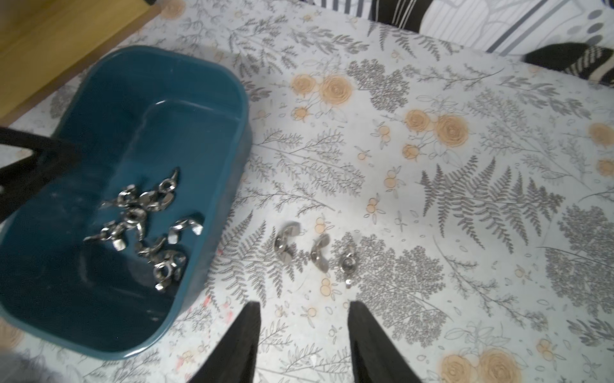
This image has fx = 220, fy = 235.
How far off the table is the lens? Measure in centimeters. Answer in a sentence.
The lens's height over the table is 24.0 cm.

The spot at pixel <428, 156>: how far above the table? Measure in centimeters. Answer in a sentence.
Relative to the table, the height of the spot at pixel <428, 156> is 0.0 cm.

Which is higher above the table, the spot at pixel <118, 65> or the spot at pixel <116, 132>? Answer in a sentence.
The one that's higher is the spot at pixel <118, 65>.

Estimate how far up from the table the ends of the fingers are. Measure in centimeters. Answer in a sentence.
The fingertips are 13.6 cm off the table.

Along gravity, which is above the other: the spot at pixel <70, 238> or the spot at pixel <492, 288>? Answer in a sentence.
The one that's higher is the spot at pixel <70, 238>.

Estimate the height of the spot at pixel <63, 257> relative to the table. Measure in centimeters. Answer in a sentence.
Relative to the table, the height of the spot at pixel <63, 257> is 2.3 cm.

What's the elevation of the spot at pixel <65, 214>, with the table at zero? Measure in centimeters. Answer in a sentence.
Measured up from the table, the spot at pixel <65, 214> is at 3.2 cm.

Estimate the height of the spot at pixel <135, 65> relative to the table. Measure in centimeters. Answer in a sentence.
Relative to the table, the height of the spot at pixel <135, 65> is 4.7 cm.

